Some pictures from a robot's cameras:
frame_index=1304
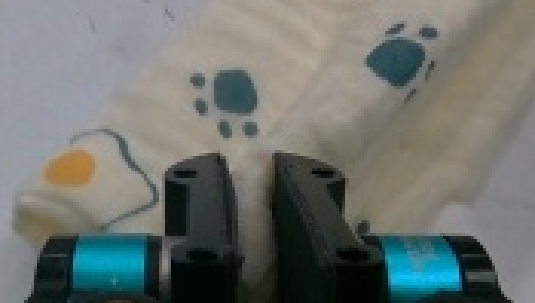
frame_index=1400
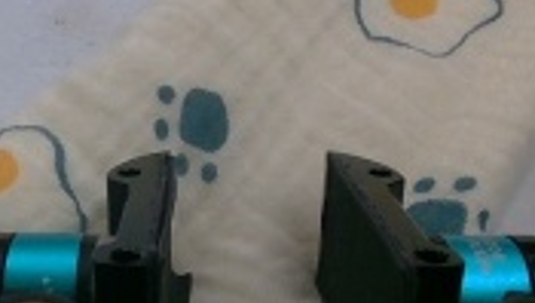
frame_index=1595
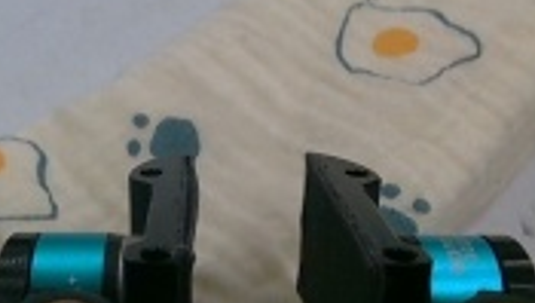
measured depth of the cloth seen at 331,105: 13.0cm.
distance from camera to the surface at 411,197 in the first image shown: 13.3cm.
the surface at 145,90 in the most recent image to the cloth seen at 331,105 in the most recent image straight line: 3.6cm.
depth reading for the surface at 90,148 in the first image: 12.1cm.
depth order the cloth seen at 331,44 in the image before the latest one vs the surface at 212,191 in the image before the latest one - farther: The cloth seen at 331,44 in the image before the latest one.
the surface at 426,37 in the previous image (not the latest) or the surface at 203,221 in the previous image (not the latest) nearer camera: The surface at 203,221 in the previous image (not the latest).
